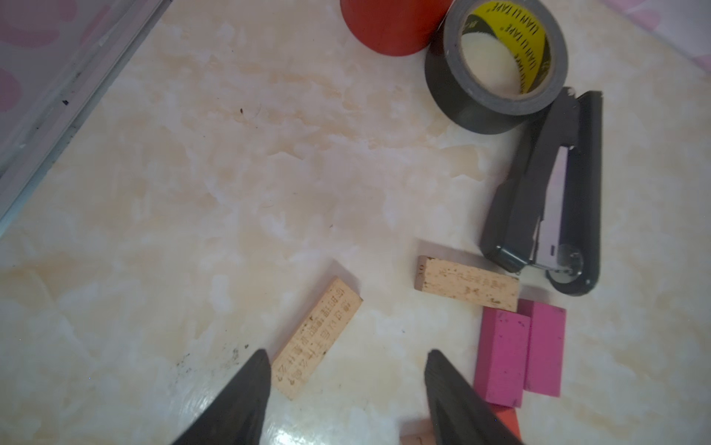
In photo terms, if a rope tied to the tape roll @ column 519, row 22 is pulled rightwards, does the tape roll move toward the centre or away from the centre?
=> Away from the centre.
A graduated filter darkens the photo progressively toward its top edge. Which of the tape roll or the pink block @ column 500, row 373 gets darkened more?
=> The tape roll.
